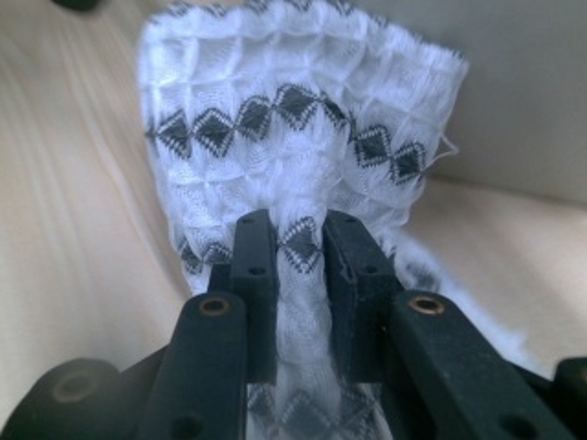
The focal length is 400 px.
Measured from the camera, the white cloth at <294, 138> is 8.6 cm away.
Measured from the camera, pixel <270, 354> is 7.3 cm away.
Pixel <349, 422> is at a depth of 8.3 cm.
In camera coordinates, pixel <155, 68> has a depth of 8.2 cm.
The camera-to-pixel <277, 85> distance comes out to 8.4 cm.
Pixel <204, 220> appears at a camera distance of 9.0 cm.
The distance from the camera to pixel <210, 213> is 8.9 cm.
